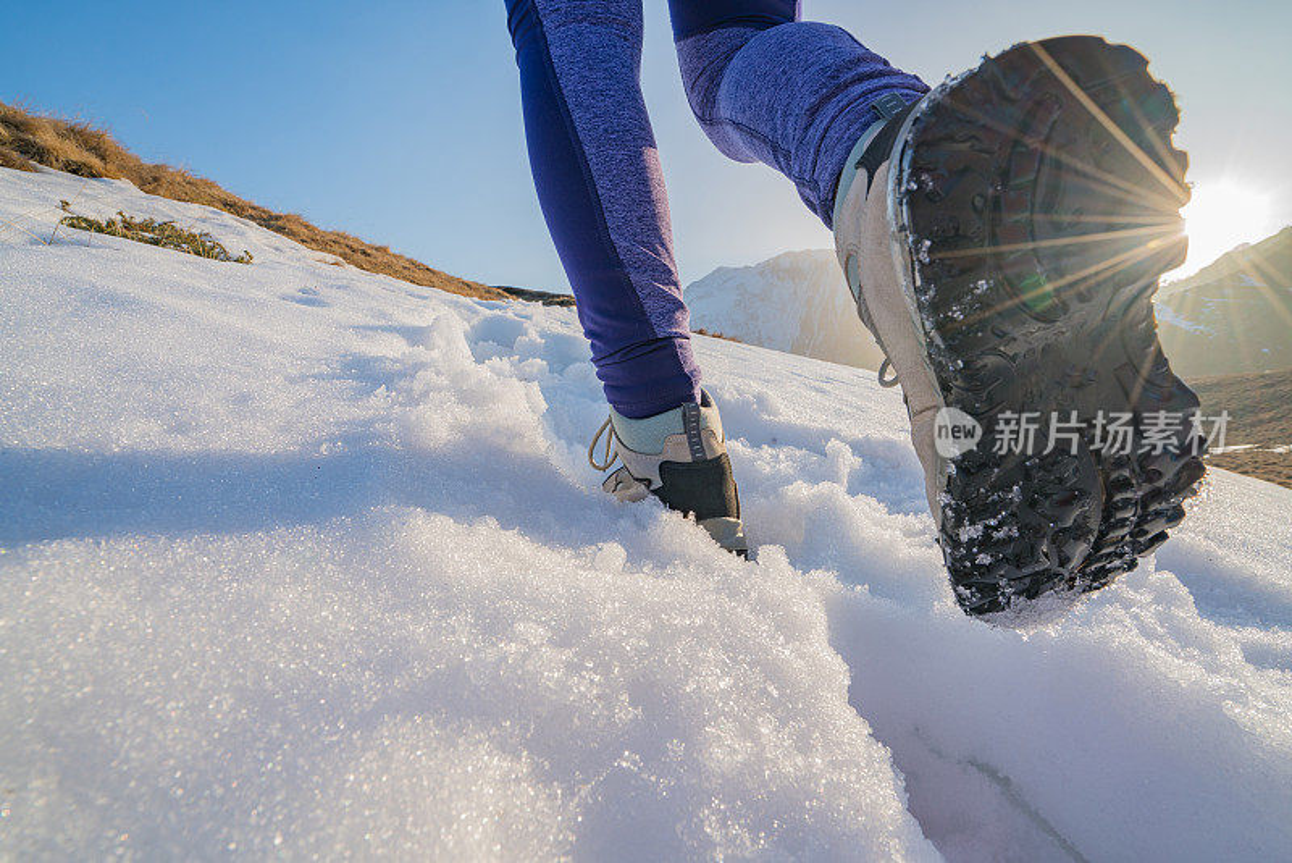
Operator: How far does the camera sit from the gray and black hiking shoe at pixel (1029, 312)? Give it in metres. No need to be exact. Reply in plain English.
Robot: The camera is separated from the gray and black hiking shoe at pixel (1029, 312) by 0.32m.
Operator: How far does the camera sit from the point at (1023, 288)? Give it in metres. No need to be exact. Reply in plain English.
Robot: The camera is separated from the point at (1023, 288) by 0.32m.
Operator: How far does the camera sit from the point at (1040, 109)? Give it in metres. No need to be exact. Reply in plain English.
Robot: The camera is separated from the point at (1040, 109) by 0.32m.
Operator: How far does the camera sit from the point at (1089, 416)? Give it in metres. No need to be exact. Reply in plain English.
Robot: The camera is separated from the point at (1089, 416) by 0.32m.
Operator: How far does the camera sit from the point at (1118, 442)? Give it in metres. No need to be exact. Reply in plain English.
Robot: The camera is separated from the point at (1118, 442) by 0.32m.
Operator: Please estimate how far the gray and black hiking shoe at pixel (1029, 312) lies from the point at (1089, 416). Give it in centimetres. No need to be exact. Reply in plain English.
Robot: The 3D distance between the gray and black hiking shoe at pixel (1029, 312) and the point at (1089, 416) comes to 6cm.
